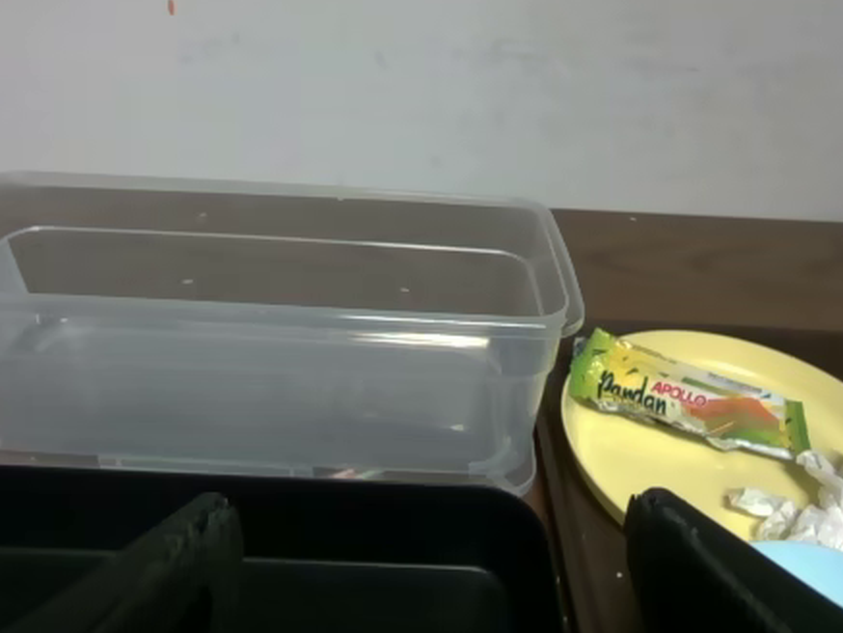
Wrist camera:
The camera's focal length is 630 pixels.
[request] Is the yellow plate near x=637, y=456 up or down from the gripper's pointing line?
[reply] For pointing at the yellow plate near x=637, y=456, the required vertical shift in the gripper's frame is down.
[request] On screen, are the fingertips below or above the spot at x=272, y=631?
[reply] In the 2D image, the fingertips are above the spot at x=272, y=631.
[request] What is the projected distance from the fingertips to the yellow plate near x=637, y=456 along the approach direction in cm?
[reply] 19.2 cm along the approach axis.
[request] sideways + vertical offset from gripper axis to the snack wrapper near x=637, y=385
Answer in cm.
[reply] Go 12.0 cm to the right and 12.8 cm down.
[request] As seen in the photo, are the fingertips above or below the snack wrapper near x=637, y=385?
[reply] The fingertips appear below the snack wrapper near x=637, y=385 in the photo.
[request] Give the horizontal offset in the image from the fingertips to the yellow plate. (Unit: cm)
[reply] Maybe 11.1 cm to the right.
